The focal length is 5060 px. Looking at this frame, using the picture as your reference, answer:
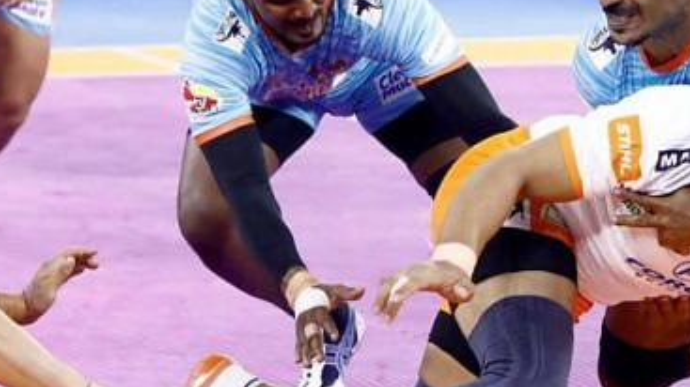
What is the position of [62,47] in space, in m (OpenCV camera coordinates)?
(-1.77, -0.92, 31.86)

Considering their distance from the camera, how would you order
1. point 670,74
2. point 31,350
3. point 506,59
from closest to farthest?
1. point 31,350
2. point 670,74
3. point 506,59

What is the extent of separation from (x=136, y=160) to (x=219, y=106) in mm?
9606

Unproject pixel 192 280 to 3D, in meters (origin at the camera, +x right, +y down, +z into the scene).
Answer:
(-0.58, 0.34, 19.45)

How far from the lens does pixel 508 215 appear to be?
12275mm

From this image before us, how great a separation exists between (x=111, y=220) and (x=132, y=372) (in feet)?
16.8

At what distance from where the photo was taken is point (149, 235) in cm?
2112

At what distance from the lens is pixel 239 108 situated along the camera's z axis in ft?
49.3

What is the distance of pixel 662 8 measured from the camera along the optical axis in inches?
548

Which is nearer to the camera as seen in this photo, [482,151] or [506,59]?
[482,151]

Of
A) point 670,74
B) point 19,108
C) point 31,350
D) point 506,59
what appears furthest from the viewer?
point 506,59

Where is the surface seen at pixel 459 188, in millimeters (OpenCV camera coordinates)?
(276, -11, 12161)

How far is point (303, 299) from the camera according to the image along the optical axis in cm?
1330

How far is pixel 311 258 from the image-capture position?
20.4 m

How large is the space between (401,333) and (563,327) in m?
5.07

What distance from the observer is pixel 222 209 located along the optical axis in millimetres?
16377

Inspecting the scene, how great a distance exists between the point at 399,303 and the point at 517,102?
17.0 meters

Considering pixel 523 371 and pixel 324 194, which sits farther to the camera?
pixel 324 194

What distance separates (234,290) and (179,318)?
968 mm

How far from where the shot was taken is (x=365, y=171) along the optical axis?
24336 millimetres

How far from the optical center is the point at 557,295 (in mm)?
12942

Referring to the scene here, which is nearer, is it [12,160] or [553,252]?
[553,252]

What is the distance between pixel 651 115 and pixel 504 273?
0.82 m
